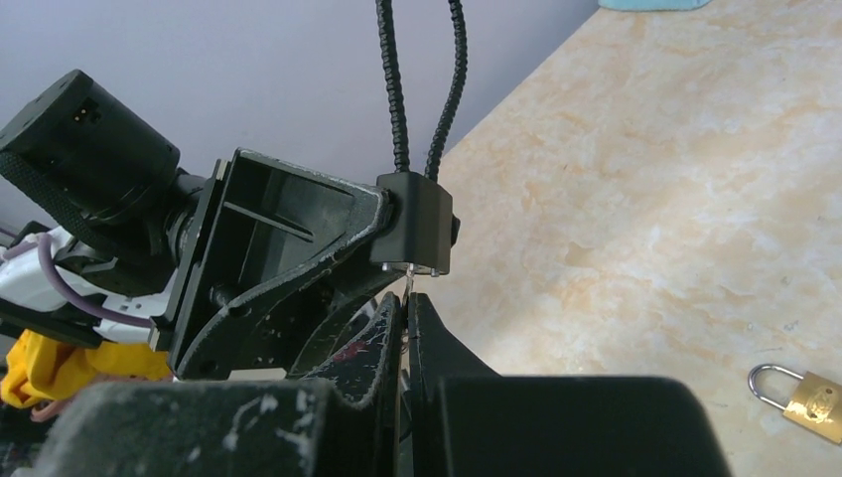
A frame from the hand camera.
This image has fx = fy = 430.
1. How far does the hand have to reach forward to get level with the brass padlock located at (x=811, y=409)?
0.017 meters.
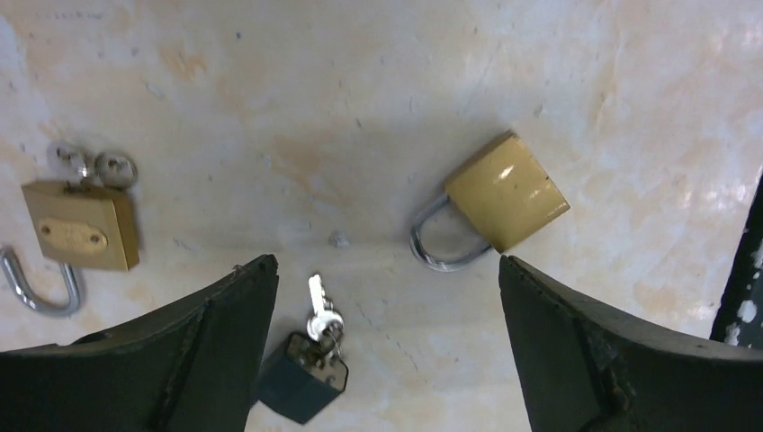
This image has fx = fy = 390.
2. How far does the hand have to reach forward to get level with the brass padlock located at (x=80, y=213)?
0.010 meters.
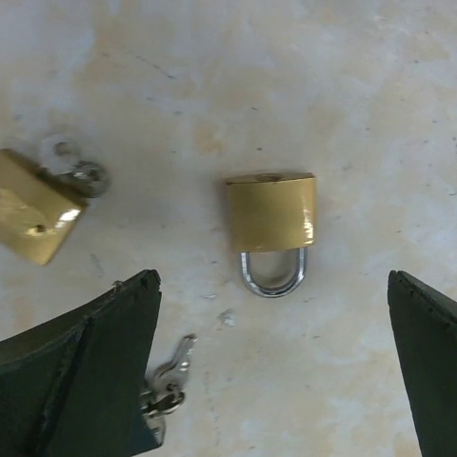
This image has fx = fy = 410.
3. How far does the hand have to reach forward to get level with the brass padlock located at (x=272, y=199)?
0.035 meters.
